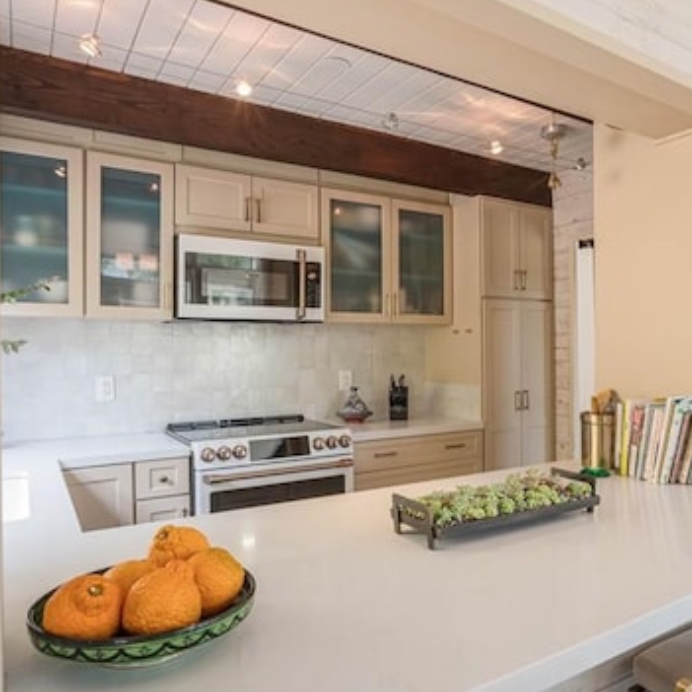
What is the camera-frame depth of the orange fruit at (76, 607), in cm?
79.1
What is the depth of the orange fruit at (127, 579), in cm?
87.5
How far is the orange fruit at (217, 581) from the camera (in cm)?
87.3
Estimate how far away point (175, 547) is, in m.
0.93
